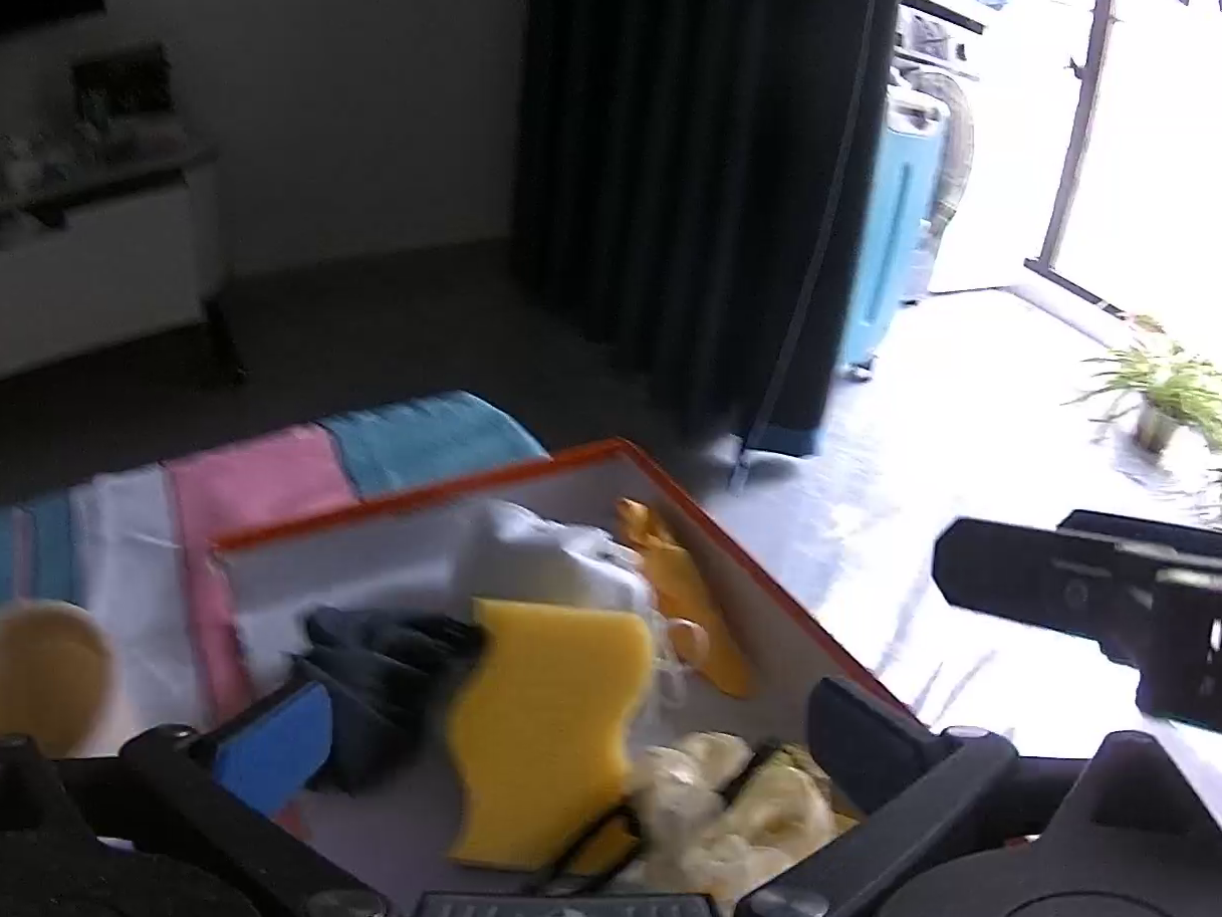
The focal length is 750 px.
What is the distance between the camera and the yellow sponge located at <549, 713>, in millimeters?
259 mm

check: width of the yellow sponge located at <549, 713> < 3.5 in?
yes

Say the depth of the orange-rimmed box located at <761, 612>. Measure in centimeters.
33.3 cm

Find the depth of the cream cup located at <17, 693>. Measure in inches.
8.1 in

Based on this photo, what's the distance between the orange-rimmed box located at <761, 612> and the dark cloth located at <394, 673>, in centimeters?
16.5 cm

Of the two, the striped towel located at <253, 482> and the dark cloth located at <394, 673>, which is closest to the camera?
the dark cloth

